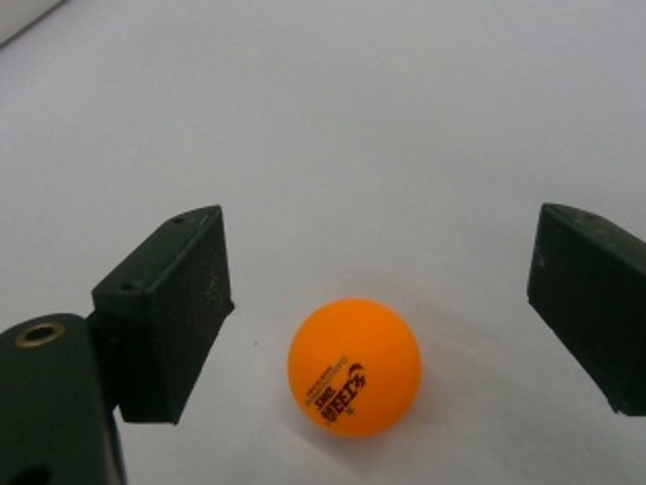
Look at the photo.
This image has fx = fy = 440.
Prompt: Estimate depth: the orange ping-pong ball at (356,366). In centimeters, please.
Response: 11.3

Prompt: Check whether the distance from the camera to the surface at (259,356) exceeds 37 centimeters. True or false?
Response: False

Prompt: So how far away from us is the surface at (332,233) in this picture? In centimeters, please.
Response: 18.4

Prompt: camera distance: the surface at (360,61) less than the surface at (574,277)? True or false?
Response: False

